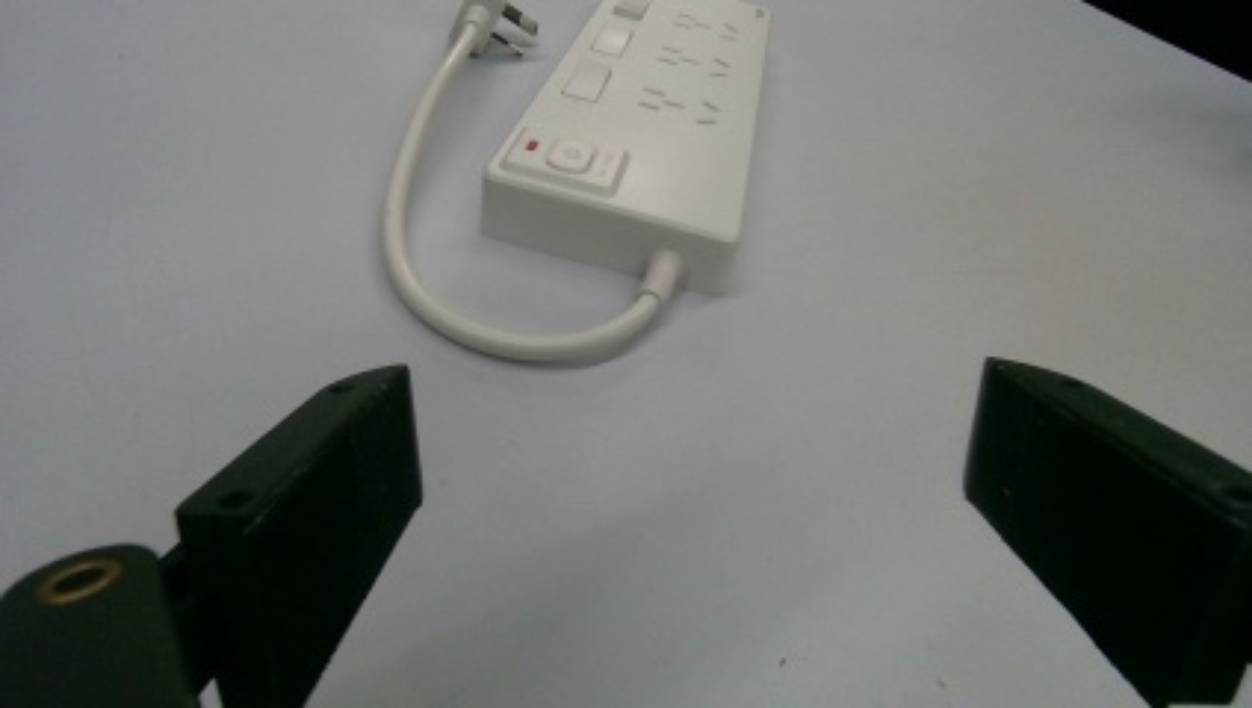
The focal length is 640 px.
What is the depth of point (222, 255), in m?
0.197
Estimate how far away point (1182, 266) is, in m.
0.288
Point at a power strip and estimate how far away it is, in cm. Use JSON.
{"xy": [615, 184], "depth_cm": 21.2}
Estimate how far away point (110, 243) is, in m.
0.193
